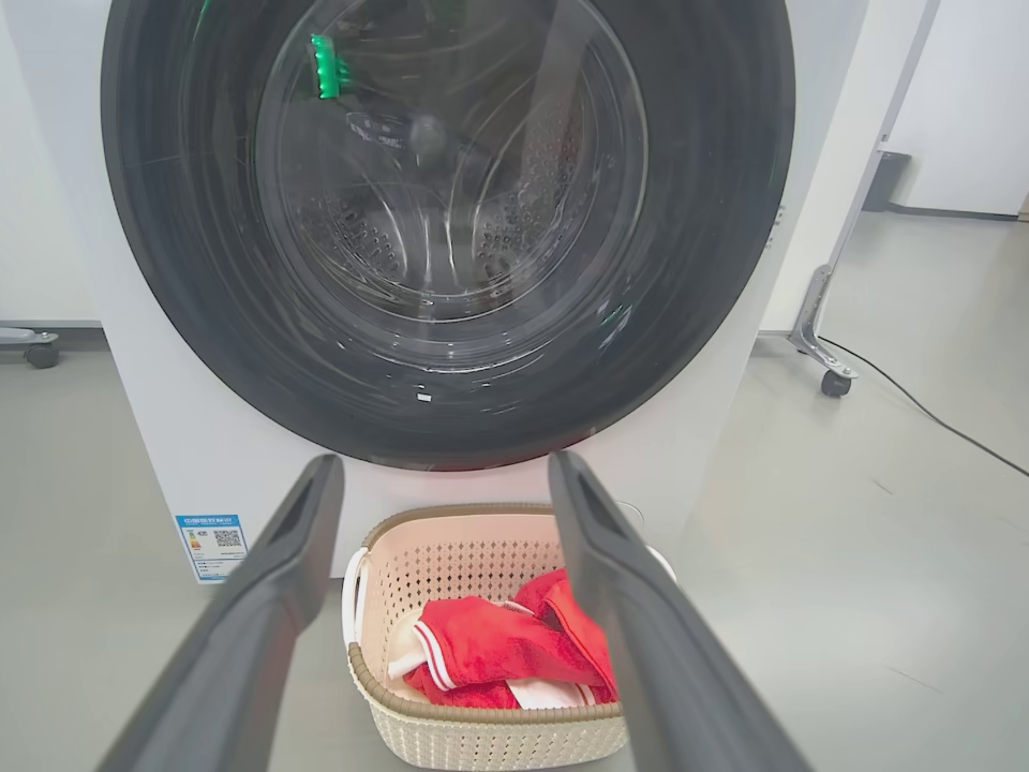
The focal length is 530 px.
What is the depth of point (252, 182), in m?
0.38
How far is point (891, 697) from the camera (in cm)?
49.8
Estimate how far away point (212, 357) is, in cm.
40.3
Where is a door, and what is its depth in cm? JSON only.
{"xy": [180, 267], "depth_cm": 36.1}
